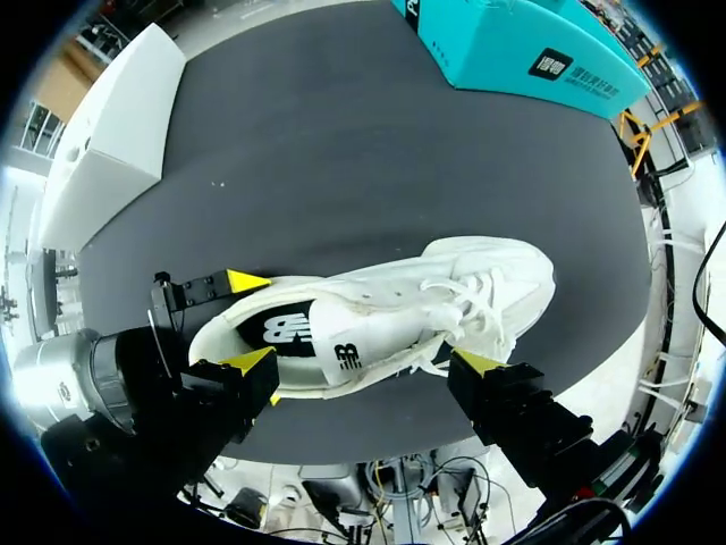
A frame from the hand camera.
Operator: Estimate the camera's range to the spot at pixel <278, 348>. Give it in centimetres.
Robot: ~18.6 centimetres
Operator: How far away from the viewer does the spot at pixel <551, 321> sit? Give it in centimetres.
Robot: ~21.0 centimetres
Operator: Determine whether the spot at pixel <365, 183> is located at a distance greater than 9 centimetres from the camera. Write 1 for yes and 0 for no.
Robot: 1
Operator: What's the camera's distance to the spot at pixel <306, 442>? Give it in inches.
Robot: ~8.6 inches
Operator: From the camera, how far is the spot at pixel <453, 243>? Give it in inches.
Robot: ~8.1 inches
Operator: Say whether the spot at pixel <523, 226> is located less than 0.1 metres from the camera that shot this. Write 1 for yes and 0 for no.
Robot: 0
